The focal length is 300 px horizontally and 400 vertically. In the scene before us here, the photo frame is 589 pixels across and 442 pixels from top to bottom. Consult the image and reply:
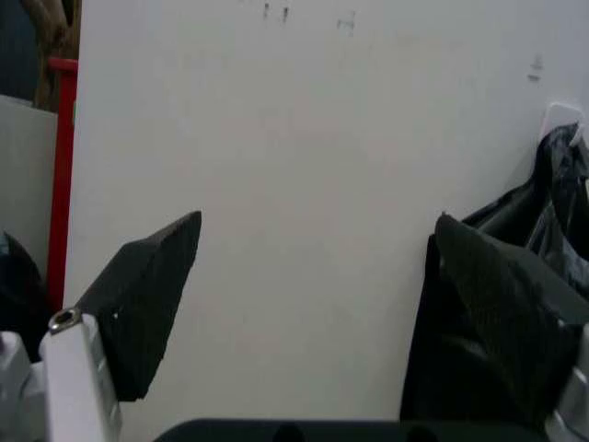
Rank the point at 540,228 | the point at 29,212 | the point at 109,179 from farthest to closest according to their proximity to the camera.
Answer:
the point at 29,212, the point at 109,179, the point at 540,228

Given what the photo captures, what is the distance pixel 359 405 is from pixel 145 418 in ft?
1.261

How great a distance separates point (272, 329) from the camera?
1.641ft

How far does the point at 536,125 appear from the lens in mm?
438

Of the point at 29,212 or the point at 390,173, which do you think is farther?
the point at 29,212

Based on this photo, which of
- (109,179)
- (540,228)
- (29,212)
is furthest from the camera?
(29,212)

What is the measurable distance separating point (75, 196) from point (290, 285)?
15.46 inches

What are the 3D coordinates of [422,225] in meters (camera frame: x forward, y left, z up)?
(0.464, -0.203, -0.002)

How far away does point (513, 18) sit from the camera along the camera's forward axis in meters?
0.430

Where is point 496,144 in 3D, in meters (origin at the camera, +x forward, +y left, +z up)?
(0.445, -0.307, 0.090)

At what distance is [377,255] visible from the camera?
0.474 m

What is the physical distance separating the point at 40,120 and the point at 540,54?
39.45 inches

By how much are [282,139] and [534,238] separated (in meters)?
0.382

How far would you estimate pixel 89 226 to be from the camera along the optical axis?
0.515 m

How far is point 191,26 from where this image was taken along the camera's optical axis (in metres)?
0.470

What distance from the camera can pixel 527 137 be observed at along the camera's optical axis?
440 mm

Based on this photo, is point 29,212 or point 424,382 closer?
point 424,382

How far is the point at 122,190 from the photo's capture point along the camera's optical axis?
0.504 m

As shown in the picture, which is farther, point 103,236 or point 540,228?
point 103,236

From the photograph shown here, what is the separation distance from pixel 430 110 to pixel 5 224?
93.5cm

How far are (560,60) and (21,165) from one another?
3.506 ft

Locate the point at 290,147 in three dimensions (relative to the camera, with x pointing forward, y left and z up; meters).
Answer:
(0.473, 0.005, 0.090)

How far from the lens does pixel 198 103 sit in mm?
480
